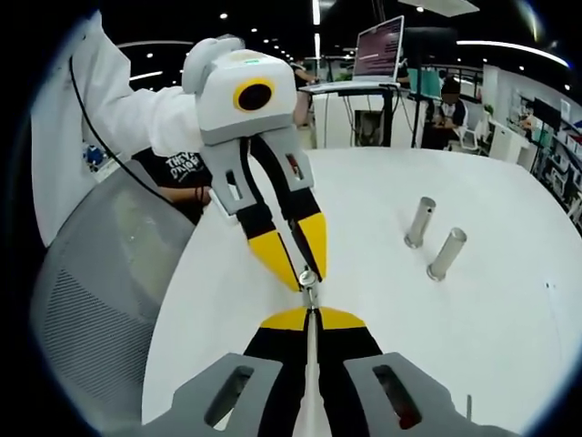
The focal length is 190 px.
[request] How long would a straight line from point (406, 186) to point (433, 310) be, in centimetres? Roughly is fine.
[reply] 24 centimetres
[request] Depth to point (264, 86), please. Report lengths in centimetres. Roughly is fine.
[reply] 10 centimetres
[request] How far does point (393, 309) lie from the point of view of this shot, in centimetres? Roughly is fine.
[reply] 16 centimetres
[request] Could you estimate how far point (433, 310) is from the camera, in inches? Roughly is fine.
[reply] 6 inches
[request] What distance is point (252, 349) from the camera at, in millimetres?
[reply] 61 millimetres
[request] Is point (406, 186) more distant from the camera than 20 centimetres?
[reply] yes
